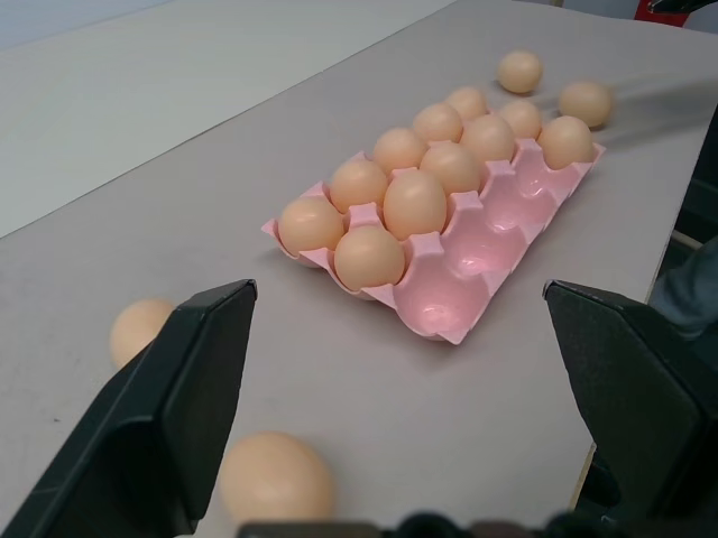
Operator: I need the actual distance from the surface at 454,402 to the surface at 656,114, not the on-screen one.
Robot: 36.4 centimetres.
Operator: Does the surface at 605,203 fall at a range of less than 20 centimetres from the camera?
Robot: No.
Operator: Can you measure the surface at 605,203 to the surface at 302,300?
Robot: 22.7 centimetres.
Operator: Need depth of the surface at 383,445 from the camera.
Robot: 19.2 centimetres.
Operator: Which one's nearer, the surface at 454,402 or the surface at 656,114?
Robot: The surface at 454,402.
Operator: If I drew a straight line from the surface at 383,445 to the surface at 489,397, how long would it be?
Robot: 5.6 centimetres.
